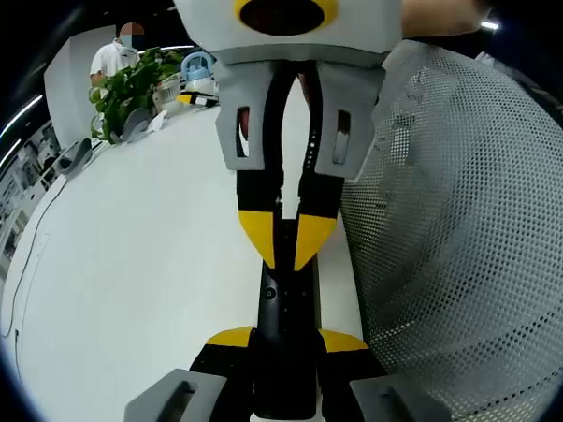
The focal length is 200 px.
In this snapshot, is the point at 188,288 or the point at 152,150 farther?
the point at 152,150

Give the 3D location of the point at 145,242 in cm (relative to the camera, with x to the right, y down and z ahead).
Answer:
(-14.5, 2.9, 17.2)

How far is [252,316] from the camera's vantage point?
4.87 inches

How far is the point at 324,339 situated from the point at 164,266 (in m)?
0.149

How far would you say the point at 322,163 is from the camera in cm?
8.9

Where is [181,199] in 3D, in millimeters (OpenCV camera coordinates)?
(-119, -16, 216)

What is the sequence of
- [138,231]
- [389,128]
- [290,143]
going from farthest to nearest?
[290,143], [138,231], [389,128]

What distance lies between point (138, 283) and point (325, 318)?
0.547ft

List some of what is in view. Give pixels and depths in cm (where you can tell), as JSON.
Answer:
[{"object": "grey mesh sleeve", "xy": [466, 234]}, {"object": "black remote control", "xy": [284, 337], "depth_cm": 9.8}, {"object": "white table", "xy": [138, 271], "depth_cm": 14.8}]

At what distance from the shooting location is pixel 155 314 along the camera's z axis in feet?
0.395

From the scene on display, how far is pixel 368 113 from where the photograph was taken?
72 mm

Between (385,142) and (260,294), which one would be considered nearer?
(260,294)

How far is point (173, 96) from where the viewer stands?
1.644 ft

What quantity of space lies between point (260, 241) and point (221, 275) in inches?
2.33

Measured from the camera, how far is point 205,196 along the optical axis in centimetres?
21.7

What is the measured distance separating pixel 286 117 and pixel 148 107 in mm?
422

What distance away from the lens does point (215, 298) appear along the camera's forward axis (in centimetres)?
13.3

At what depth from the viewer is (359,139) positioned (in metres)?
0.079
